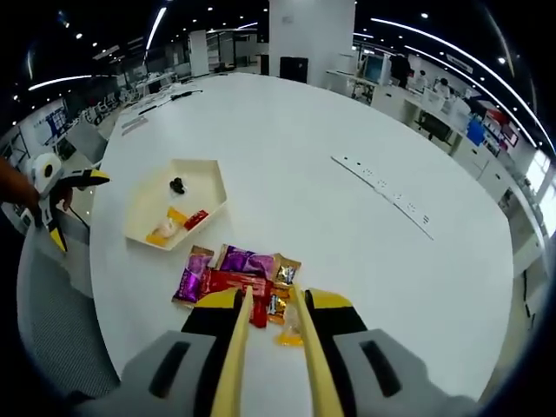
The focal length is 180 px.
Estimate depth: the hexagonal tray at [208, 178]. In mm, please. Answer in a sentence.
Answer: The hexagonal tray at [208, 178] is at a depth of 335 mm.
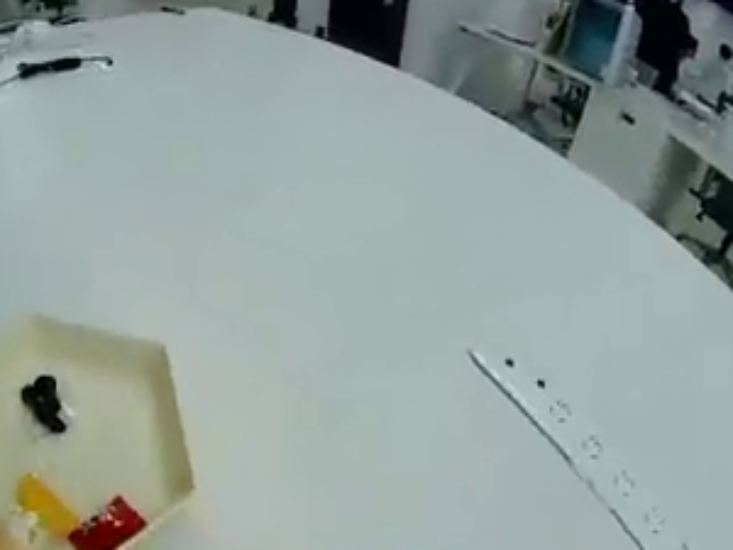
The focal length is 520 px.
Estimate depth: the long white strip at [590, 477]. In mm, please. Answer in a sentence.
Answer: The long white strip at [590, 477] is at a depth of 362 mm.
